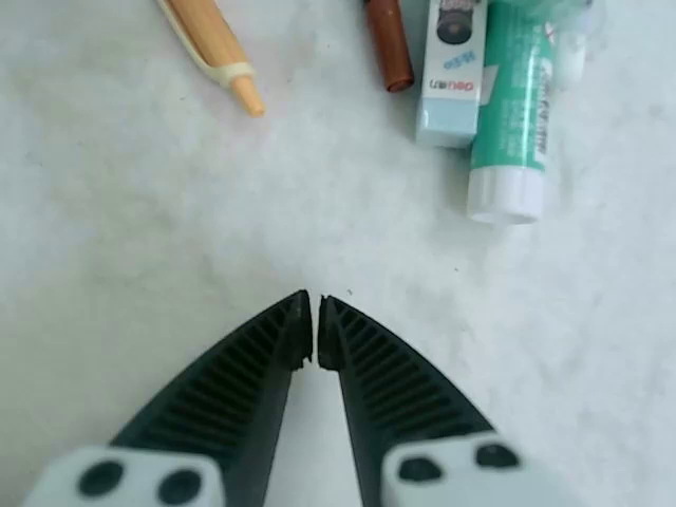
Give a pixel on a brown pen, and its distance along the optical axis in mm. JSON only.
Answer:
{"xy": [390, 48], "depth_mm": 131}

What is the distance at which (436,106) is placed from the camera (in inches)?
4.74

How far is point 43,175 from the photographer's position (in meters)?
0.14

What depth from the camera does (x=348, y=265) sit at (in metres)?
0.13

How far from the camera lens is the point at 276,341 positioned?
0.364 ft

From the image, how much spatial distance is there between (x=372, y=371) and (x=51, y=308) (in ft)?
0.31

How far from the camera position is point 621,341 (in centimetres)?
13.1

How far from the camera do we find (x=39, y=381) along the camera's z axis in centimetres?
13.1

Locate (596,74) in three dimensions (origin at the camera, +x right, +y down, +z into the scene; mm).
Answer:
(71, -52, 137)

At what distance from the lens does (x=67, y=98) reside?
13.8 cm

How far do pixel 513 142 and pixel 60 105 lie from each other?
12.6 centimetres

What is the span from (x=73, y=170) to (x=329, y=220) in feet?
0.24

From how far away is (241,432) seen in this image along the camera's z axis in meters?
0.09

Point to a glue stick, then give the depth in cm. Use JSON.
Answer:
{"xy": [517, 106], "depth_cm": 11.7}

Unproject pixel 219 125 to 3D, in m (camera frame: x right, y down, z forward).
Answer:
(-0.037, -0.037, 0.137)

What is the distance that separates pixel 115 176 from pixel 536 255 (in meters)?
0.12

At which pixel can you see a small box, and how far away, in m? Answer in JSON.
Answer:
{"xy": [453, 74], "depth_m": 0.121}
